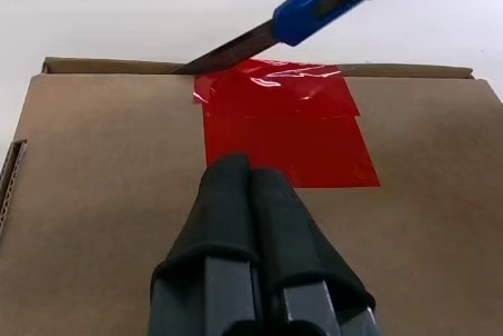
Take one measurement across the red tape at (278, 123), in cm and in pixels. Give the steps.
Physical span ≈ 4.9 cm
Opposite edges: (203, 123), (358, 123)
Apparent span = 358 − 203 = 155 px
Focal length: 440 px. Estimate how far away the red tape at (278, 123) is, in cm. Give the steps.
Distance = focal length × physical span / apparent span = 440 × 4.9 / 155 = 13.9 cm
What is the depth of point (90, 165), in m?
0.122
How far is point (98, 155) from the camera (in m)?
0.125
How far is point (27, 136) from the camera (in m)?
0.129
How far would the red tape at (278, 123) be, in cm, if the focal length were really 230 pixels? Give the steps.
Distance = focal length × physical span / apparent span = 230 × 4.9 / 155 = 7.3 cm
